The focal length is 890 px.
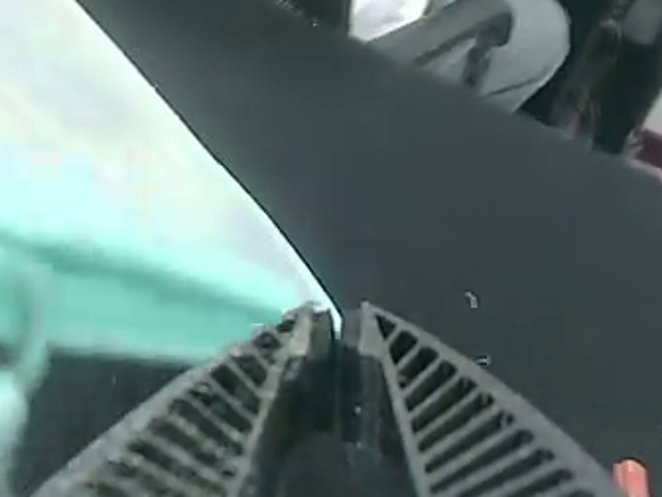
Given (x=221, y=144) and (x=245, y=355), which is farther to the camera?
(x=221, y=144)

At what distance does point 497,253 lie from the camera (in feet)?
1.343

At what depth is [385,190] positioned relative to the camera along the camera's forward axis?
0.421 m

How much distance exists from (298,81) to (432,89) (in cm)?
7.5

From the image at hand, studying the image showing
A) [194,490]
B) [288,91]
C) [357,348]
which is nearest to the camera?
[194,490]

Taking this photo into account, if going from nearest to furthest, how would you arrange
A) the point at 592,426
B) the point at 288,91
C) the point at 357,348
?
the point at 357,348 → the point at 592,426 → the point at 288,91

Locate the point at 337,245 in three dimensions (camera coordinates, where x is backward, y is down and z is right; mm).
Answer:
(-392, -1, 3)

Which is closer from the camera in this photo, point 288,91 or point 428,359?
point 428,359

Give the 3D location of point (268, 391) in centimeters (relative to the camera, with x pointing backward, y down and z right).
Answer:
(-11.3, 1.7, -0.7)

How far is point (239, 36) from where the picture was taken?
1.580 ft

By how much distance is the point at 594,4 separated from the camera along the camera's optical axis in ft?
4.579

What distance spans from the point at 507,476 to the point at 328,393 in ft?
0.136

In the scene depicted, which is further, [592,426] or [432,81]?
[432,81]

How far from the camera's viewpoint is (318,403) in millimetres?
128

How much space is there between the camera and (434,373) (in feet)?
0.372

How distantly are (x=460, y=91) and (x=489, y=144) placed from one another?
4.4cm

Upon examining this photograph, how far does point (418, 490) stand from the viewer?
0.311 feet

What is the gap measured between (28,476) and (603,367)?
0.740ft

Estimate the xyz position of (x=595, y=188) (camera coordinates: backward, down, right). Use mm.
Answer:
(-455, -31, 137)

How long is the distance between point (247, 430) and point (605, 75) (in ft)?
4.777

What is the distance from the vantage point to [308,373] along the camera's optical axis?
123 millimetres

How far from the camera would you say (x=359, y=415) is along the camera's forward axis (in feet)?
0.414

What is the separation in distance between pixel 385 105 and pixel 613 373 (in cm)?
18.1
